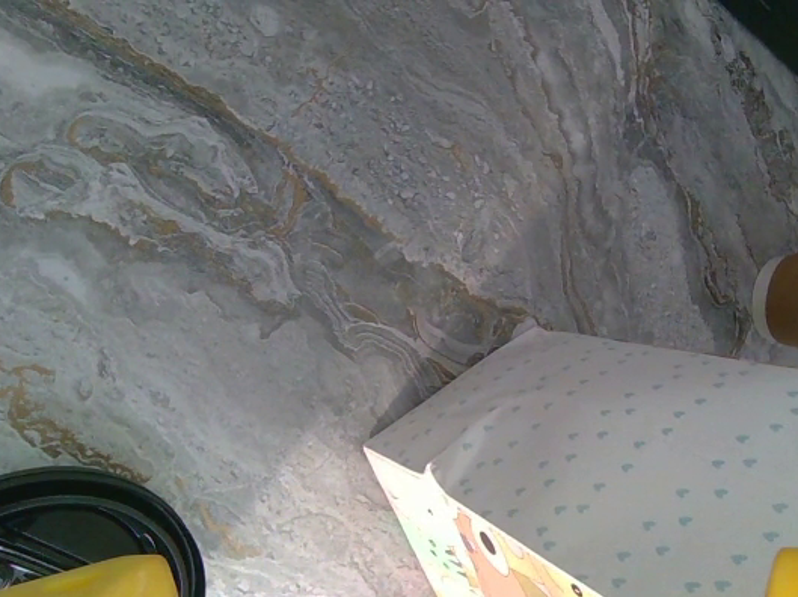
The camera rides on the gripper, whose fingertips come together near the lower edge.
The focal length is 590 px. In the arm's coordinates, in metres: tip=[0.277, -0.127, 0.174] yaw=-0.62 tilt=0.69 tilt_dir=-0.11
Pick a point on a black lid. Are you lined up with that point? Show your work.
Black lid: pixel (44, 520)
Where the gripper would land if lowered straight down: (219, 411)
Error right in the picture: about -0.058 m
Error up in the picture: about -0.027 m
Picture right, in the arm's axes = (cos(yaw), sin(yaw)) = (cos(-0.62), sin(-0.62)) = (0.814, -0.581)
Picture up, in the arm's axes = (-sin(yaw), cos(yaw)) = (0.581, 0.814)
Move = error right * picture right + error up * picture up = -0.058 * (0.814, -0.581) + (-0.027) * (0.581, 0.814) = (-0.063, 0.012) m
Goal = tip + move = (0.277, -0.127) + (-0.063, 0.012) = (0.214, -0.115) m
Distance to move = sqrt((-0.063)^2 + 0.012^2) = 0.064 m
Lined up (within 0.02 m)? 0.064 >= 0.02, so no
